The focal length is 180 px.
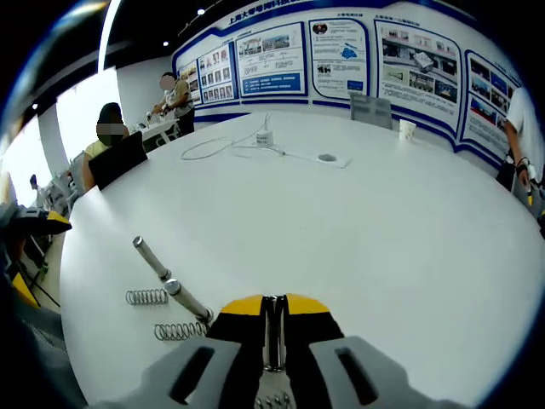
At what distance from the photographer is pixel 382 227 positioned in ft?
0.656

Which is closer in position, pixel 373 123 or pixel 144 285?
pixel 144 285

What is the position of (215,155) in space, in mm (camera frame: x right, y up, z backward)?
(-158, 144, -433)

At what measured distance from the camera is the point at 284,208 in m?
0.243

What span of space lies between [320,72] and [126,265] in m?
2.295

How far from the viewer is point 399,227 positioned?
198mm

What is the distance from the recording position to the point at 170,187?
319 mm

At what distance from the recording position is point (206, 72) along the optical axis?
2477 millimetres

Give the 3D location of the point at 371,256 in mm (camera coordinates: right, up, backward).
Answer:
(103, -50, -169)

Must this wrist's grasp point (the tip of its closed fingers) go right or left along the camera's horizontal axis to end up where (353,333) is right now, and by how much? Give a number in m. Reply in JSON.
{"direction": "right", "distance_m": 0.059}

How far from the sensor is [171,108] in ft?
5.602

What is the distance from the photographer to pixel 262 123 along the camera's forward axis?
27.73 inches

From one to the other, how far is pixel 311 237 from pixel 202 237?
0.430 feet

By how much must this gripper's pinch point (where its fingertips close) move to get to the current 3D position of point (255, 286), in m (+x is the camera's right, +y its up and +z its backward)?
(-0.023, -0.008, -0.028)

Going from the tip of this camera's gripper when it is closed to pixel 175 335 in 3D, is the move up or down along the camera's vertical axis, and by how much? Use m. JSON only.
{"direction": "down", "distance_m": 0.046}

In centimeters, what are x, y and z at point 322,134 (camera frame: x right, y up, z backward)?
(15.4, 25.3, -54.0)

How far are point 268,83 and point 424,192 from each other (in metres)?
2.522

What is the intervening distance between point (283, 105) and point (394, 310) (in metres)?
2.538

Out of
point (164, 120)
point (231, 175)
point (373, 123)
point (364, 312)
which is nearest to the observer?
point (364, 312)

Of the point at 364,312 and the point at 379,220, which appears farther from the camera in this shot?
the point at 379,220

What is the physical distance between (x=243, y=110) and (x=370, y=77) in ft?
6.651

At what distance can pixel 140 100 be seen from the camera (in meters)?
2.752

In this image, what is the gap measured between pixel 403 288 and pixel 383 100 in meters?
1.855

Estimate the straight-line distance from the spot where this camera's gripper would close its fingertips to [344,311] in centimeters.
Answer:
6.0

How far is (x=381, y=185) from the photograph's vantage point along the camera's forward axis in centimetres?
27.9

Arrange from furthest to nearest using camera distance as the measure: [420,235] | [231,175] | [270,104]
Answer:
1. [270,104]
2. [231,175]
3. [420,235]

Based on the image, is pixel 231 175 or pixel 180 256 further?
pixel 231 175
